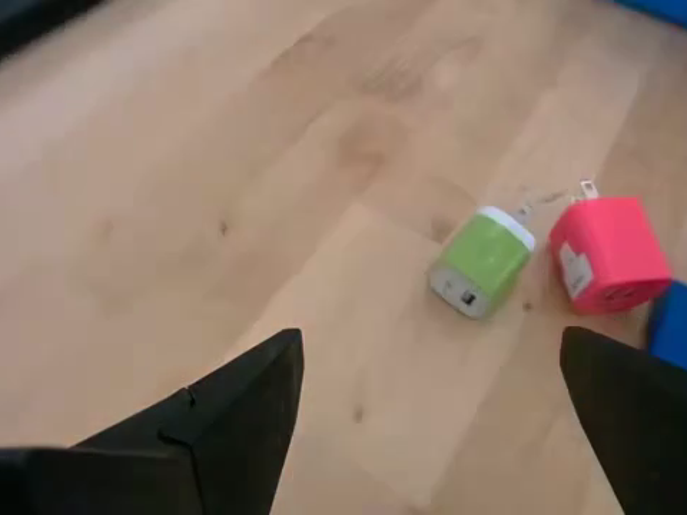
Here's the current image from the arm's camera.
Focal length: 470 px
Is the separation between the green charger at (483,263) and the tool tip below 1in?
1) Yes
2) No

2)

